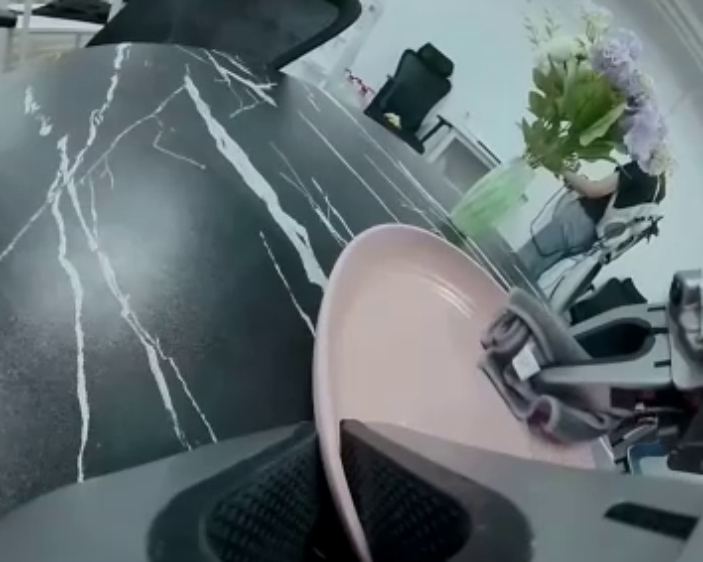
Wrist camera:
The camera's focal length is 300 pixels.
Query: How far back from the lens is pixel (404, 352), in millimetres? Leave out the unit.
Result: 165
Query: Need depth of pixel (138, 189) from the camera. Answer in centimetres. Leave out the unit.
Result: 12.5
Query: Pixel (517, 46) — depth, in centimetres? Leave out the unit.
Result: 191.4
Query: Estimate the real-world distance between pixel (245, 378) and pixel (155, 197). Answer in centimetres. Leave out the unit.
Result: 10.1
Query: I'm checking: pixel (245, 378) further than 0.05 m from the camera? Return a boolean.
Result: true
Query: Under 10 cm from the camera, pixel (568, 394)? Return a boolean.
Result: false
